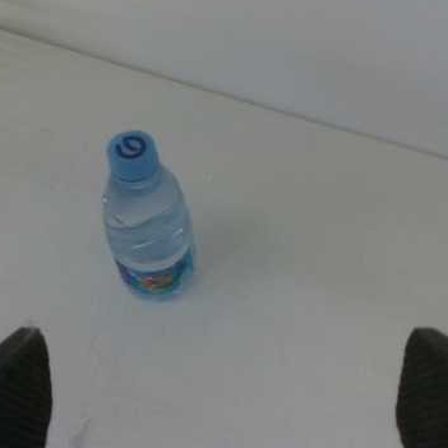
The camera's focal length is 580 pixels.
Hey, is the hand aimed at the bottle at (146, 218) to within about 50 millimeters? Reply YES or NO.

NO

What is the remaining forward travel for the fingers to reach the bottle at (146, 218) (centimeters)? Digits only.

27

